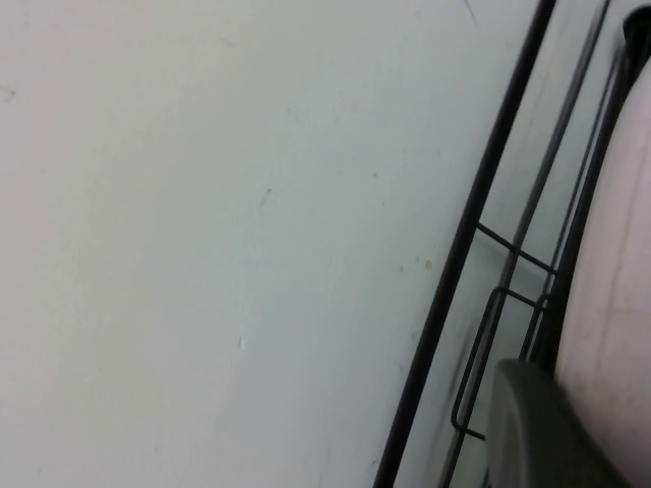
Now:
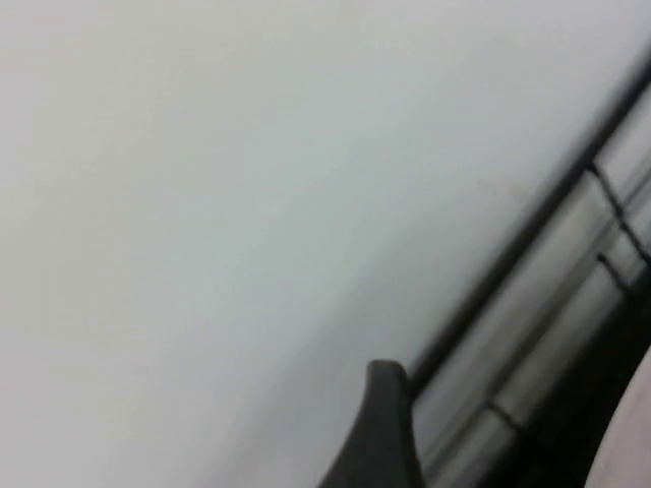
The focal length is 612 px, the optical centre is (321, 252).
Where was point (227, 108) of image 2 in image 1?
[191, 308]
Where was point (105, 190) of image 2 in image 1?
[131, 391]
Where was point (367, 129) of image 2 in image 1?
[292, 278]
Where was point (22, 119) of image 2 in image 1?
[70, 369]
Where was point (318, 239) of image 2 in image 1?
[286, 362]
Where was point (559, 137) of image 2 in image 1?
[439, 221]
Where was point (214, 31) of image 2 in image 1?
[167, 268]
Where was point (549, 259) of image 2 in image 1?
[479, 303]
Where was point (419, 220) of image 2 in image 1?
[357, 319]
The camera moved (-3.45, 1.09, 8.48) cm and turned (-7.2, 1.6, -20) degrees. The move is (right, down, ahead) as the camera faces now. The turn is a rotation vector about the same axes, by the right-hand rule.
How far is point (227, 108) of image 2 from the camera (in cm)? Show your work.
Match in image 1: (191, 308)
Lens distortion: small
Corrected for the turn = (191, 308) rotated by (7.2, -1.6, 20) degrees = (175, 181)
Shift in y = 181 - 108 = 73 px
Pixels from centre = 181 - 252 = -71 px
Depth = (focal length * move down - pixels from centre * move ahead) / shift = (612 * 1.09 - (-71) * 8.48) / 73 = (667.08 - (-602.08)) / 73 = 1269.16 / 73 = 17.4 cm
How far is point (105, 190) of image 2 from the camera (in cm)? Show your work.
Match in image 1: (131, 391)
Lens distortion: small
Corrected for the turn = (131, 391) rotated by (7.2, -1.6, 20) degrees = (92, 239)
Shift in y = 239 - 190 = 49 px
Pixels from centre = 239 - 252 = -13 px
Depth = (focal length * move down - pixels from centre * move ahead) / shift = (612 * 1.09 - (-13) * 8.48) / 49 = (667.08 - (-110.24)) / 49 = 777.32 / 49 = 15.9 cm
